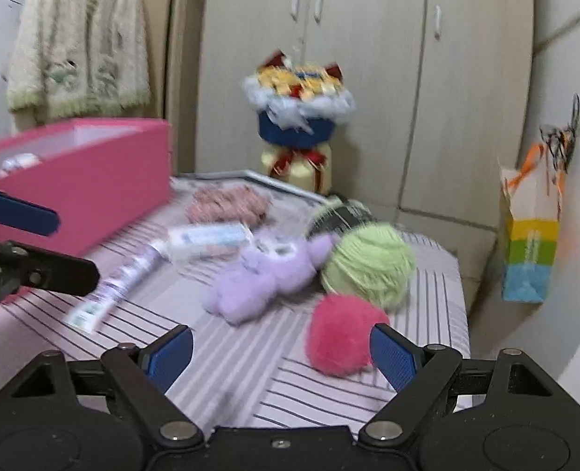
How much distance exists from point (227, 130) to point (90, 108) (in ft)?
1.66

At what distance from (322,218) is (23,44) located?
3.722ft

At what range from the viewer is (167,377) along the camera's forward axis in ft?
0.34

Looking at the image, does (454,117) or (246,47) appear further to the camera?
(246,47)

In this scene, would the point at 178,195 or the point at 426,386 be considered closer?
the point at 426,386

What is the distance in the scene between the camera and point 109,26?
3.235 feet

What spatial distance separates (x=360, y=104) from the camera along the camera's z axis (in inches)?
38.83

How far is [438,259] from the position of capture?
1.364 ft

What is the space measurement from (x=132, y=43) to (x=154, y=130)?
0.98 metres

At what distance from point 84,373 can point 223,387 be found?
0.452ft

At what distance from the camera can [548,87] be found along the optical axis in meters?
0.72

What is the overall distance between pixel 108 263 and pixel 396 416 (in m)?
0.33

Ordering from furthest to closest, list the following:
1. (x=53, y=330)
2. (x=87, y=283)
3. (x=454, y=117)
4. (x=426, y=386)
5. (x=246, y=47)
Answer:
(x=246, y=47) > (x=454, y=117) > (x=53, y=330) > (x=87, y=283) > (x=426, y=386)

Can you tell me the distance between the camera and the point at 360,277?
0.876 ft

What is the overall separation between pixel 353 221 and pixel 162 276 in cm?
18.2

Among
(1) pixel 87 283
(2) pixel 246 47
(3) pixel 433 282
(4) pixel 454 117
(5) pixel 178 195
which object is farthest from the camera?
(2) pixel 246 47

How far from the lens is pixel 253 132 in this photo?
43.57 inches

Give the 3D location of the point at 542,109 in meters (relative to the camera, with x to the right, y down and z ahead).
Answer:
(0.736, -0.378, 0.770)

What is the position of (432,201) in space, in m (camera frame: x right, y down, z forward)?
(0.449, -0.110, 1.033)

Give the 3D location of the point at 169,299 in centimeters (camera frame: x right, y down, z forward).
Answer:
(-10.2, 5.4, 28.0)

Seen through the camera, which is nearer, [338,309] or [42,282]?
[42,282]

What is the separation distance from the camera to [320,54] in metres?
0.96

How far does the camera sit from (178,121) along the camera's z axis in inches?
51.36
